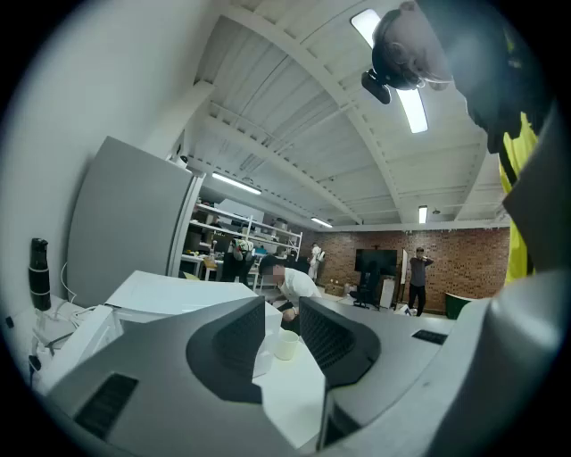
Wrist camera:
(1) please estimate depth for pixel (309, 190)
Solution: 135.2 inches
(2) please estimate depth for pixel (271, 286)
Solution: 148.9 inches
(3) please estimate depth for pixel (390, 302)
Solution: 118.4 inches
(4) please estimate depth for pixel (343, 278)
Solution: 169.1 inches
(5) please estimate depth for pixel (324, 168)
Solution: 96.7 inches
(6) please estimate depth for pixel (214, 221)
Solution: 125.4 inches
